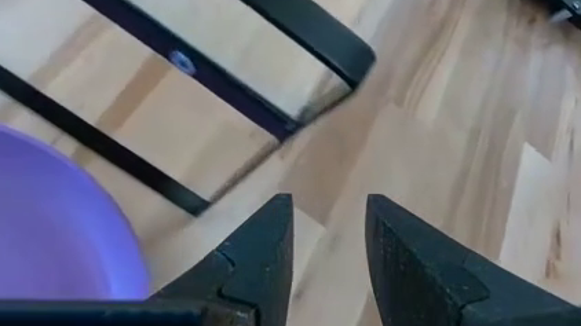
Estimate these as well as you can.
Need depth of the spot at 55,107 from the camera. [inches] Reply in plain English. Maybe 9.5 inches.
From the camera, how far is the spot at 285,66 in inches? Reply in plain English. Estimated at 5.0 inches.
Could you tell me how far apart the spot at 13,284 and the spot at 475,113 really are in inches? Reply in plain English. About 13.6 inches apart.
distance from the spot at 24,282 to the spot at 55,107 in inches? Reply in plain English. Close to 3.6 inches.
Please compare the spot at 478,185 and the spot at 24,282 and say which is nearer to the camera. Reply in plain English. The spot at 24,282 is closest.
